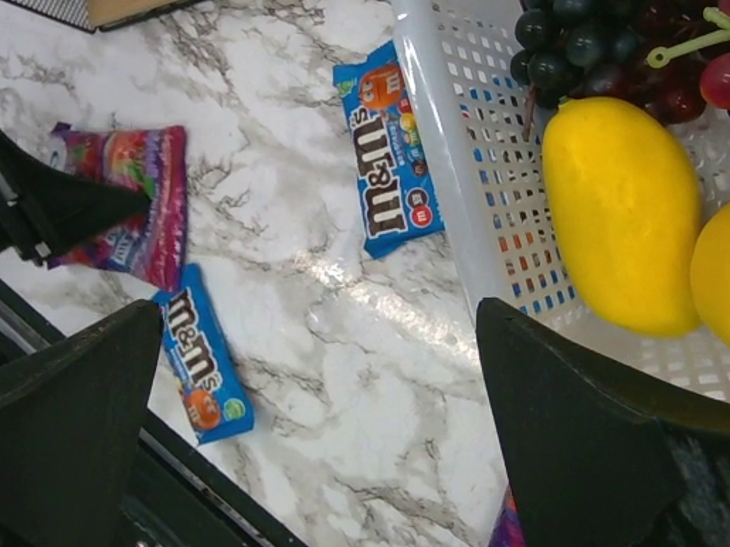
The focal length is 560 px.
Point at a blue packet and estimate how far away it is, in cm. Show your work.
Position in the image: (399, 206)
Opposite edges: (359, 64), (405, 241)
Span in pixels = √((405 - 359)² + (241 - 64)²) = 183 px
True span ≈ 11.9 cm
Distance from the camera = focal length · true span / span in pixels = 560 · 11.9 / 183 = 36.4 cm
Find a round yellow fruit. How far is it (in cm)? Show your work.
Position in the image: (622, 189)
Opposite edges: (622, 101), (622, 325)
Span in pixels = 325 - 101 = 224 px
True span ≈ 10.2 cm
Distance from the camera = focal length · true span / span in pixels = 560 · 10.2 / 224 = 25.5 cm
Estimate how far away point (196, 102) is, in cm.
44.9
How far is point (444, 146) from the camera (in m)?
0.239
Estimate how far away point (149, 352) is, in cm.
13.9
